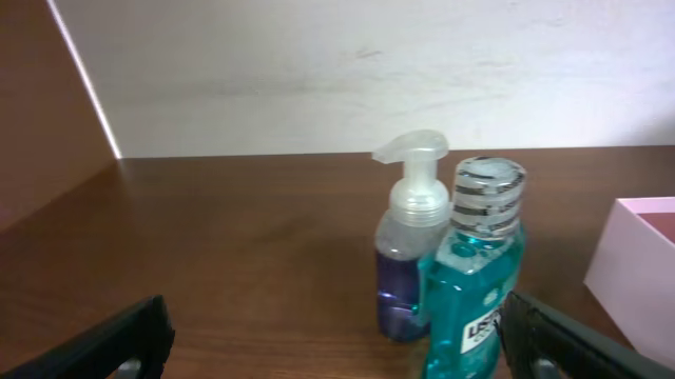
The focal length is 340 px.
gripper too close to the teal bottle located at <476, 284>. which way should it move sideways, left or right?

Left

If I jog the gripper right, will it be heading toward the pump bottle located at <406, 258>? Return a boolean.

True

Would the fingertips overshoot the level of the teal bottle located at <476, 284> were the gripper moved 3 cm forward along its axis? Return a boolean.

False

